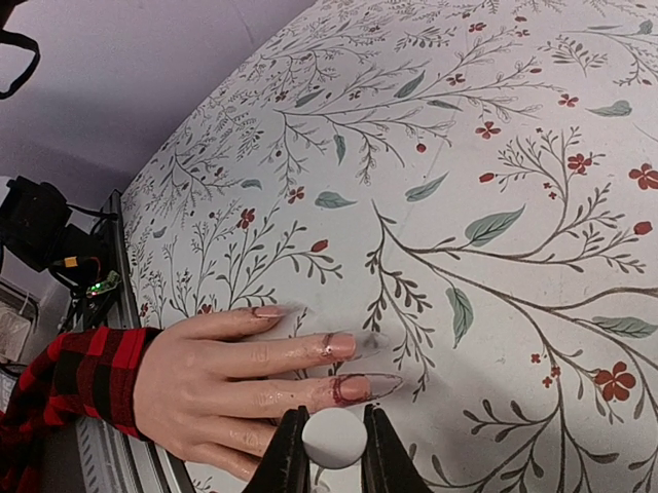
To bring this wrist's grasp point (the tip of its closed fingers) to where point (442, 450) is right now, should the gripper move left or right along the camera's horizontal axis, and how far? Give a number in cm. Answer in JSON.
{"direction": "right", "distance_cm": 4.1}

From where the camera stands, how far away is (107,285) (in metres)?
0.315

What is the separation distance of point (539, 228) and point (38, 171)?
676mm

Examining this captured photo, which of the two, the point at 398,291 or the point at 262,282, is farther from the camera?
the point at 262,282

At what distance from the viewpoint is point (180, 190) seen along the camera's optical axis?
0.359m

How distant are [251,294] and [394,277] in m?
0.094

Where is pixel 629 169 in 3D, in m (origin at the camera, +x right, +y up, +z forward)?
(0.142, 0.035, 0.122)

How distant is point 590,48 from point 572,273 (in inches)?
6.71

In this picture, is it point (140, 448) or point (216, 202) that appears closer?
point (140, 448)

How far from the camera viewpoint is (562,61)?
0.574 feet

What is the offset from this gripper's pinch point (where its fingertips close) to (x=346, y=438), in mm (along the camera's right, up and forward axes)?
(3, 6, -18)

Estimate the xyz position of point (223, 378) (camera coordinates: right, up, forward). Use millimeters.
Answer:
(-53, -66, 159)

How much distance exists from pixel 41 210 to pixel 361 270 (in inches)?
14.02

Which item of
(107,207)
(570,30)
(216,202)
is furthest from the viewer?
(107,207)

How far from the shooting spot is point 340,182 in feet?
0.731

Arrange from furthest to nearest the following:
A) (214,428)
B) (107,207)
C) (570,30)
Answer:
1. (107,207)
2. (570,30)
3. (214,428)

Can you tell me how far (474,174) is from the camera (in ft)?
0.562

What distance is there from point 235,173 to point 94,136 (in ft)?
1.241

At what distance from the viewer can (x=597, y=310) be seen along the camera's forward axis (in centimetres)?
10.7

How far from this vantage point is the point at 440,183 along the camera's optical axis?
180 millimetres

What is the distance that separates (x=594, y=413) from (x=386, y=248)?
0.407 ft

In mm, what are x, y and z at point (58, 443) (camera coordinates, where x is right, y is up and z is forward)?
(-293, -214, 254)

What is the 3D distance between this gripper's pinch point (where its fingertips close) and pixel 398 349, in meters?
0.060

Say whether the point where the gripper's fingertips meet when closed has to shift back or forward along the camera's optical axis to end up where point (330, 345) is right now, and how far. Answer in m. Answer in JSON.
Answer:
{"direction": "forward", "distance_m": 0.047}

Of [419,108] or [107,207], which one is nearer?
[419,108]

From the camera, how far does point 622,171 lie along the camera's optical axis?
124 millimetres

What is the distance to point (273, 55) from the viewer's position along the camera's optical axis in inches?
17.63
